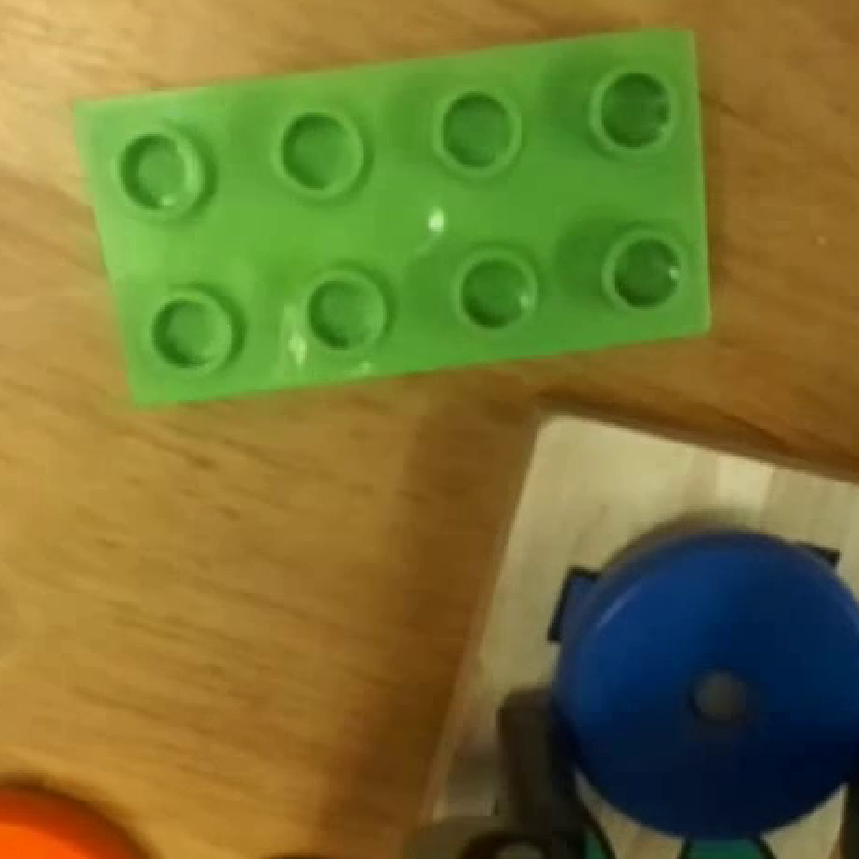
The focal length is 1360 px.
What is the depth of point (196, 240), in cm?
14.3
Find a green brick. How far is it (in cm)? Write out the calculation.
Pixel: (383, 220)
Opposite edges: (105, 255), (702, 178)
Size in the image = sqrt((702 - 105)^2 + (255 - 178)^2) = 602 px
Actual size: about 6.4 cm
Distance from the camera = focal length * actual size / size in the image = 1360 * 6.4 / 602 = 14.5 cm
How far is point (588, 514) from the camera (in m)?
0.16
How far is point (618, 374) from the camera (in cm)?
17.2
